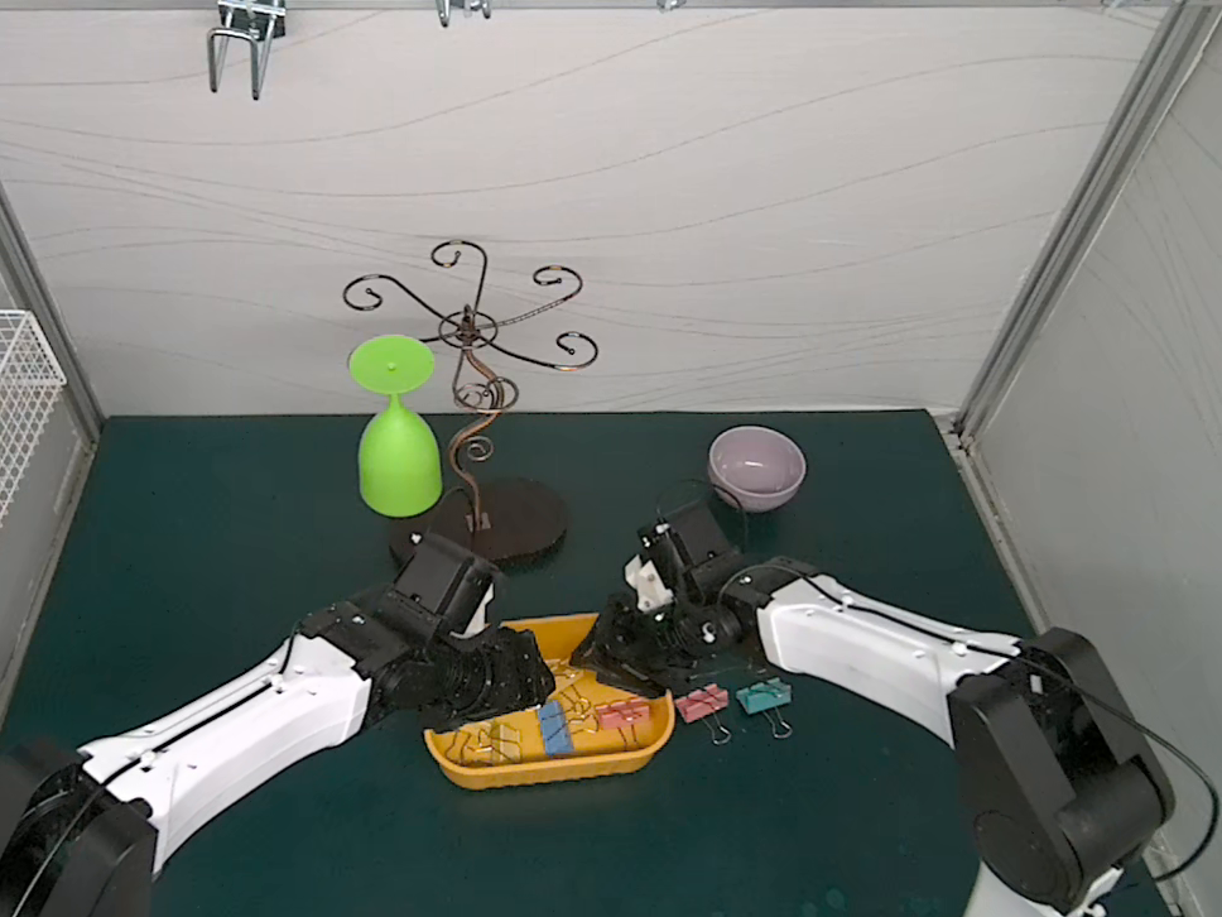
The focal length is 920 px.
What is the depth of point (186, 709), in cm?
52.2
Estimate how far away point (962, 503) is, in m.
1.170
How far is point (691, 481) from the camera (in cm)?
116.5
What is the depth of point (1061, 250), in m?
1.051
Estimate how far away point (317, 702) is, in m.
0.564
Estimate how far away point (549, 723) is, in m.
0.944
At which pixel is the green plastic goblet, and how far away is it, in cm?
(400, 469), 88.5 cm
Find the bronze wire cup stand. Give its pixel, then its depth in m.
(482, 387), 0.948 m
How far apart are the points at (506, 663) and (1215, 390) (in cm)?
71.6
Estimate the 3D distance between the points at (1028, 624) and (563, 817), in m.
0.586
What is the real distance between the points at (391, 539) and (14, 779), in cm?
67.5
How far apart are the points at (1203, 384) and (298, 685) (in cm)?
88.2
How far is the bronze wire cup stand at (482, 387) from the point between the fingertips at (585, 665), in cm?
30.1
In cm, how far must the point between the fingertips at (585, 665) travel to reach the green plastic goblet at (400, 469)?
27.0
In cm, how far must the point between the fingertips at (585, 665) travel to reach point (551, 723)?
7.1
